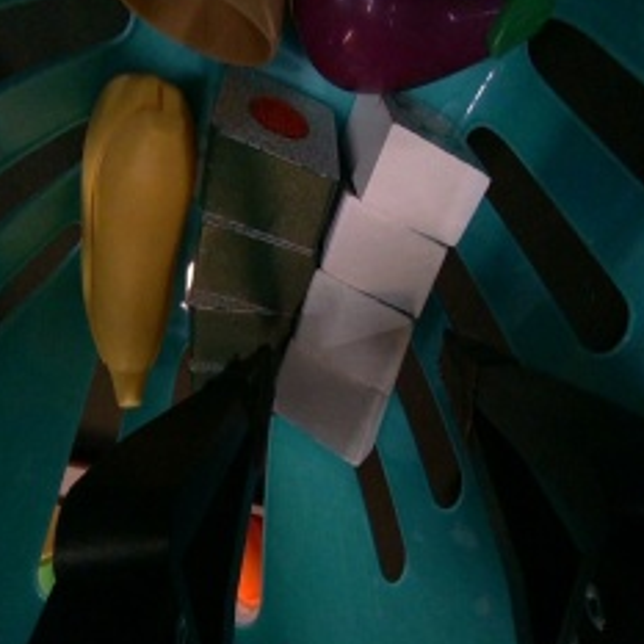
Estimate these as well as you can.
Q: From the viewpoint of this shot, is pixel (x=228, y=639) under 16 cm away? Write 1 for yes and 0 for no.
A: 1
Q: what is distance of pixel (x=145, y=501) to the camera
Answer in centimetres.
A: 7.3 cm
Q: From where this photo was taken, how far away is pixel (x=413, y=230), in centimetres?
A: 13.3 cm
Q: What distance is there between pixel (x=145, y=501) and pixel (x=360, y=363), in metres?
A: 0.088 m
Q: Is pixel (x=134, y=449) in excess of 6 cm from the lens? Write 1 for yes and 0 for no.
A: 1
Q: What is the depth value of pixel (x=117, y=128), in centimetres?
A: 11.9 cm
